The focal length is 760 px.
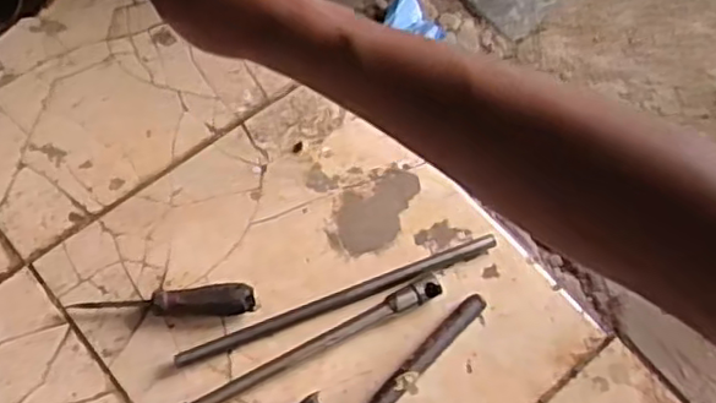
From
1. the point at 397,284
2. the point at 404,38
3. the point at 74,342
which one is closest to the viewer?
the point at 404,38

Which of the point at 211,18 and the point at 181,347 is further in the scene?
the point at 181,347

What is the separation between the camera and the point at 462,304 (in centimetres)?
72.8

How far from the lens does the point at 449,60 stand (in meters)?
0.383

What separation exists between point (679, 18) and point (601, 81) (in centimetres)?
13.1

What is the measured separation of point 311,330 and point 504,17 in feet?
1.469

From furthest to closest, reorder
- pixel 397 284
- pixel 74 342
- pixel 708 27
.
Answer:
pixel 708 27
pixel 397 284
pixel 74 342

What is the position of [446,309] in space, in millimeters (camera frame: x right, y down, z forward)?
(79, 100, 724)

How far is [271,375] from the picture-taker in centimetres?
67.6

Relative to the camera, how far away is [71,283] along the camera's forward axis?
683mm

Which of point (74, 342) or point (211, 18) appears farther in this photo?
point (74, 342)

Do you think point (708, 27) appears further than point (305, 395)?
Yes

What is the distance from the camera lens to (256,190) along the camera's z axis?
75.3cm

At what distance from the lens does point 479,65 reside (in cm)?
37.9

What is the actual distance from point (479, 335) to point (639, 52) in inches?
15.97

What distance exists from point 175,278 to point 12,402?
0.595 feet

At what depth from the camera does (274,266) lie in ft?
2.371

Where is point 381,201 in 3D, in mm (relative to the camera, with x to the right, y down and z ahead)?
(21, 0, 778)

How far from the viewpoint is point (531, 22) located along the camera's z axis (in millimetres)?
923

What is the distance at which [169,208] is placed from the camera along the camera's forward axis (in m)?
0.729

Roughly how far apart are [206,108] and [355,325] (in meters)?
0.279

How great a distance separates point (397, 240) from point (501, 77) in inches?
15.83

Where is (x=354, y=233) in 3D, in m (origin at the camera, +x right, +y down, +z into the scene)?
(-0.006, 0.032, 0.760)
